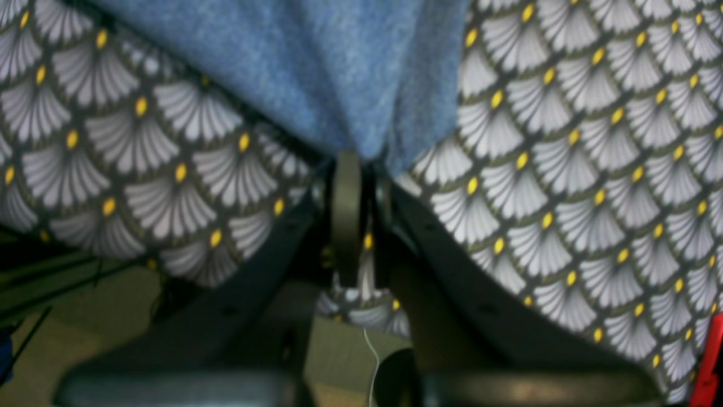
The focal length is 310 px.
How much is the distance from the surface at column 162, row 173 to the shirt seen at column 317, row 68?
Answer:
About 7.1cm
Can you tell how far the shirt seen at column 317, row 68 is from the camera?
Answer:
About 10.4cm
camera to the surface at column 696, row 329 distance pls
Answer:
About 15.3cm
Please determine how far apart the surface at column 682, row 271 and the surface at column 499, row 91 are.
Answer:
About 12.9cm
What's the depth of the surface at column 346, row 294 in this frame?
Answer:
About 13.0cm
